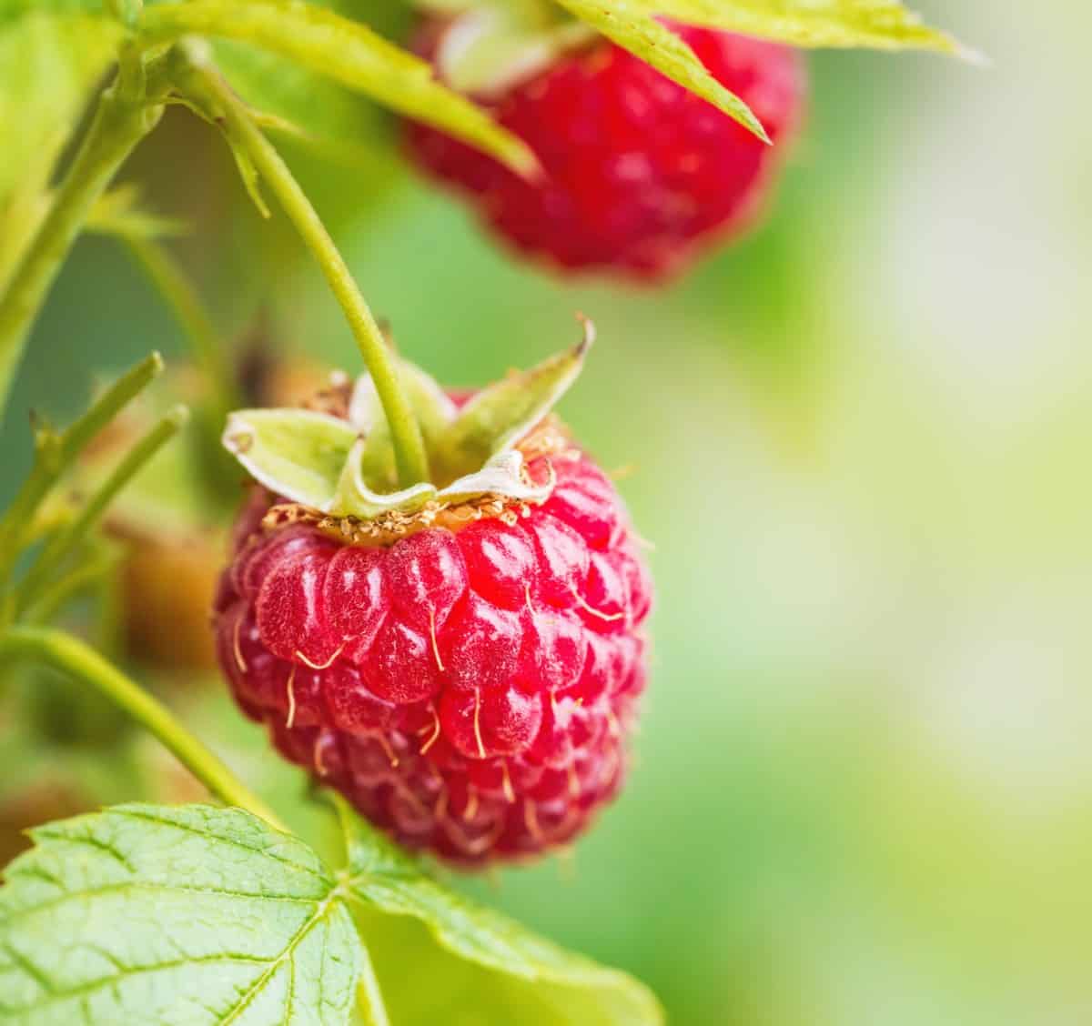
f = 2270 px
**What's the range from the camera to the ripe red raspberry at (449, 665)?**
10 cm

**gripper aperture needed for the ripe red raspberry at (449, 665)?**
2 cm

